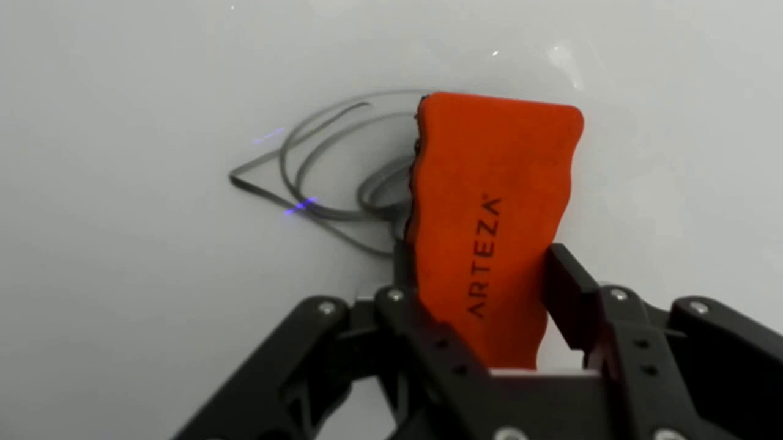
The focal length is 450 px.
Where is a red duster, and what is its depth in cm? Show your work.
Position in the image: (489, 165)
Opposite edges: (409, 223), (553, 239)
Span in the image = √((553 - 409)² + (239 - 223)²) = 145 px
True span ≈ 5.1 cm
Distance from the camera = focal length · true span / span in the image = 450 · 5.1 / 145 = 15.8 cm
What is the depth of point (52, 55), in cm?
20.5
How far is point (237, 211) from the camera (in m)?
0.215
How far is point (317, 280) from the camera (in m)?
0.219
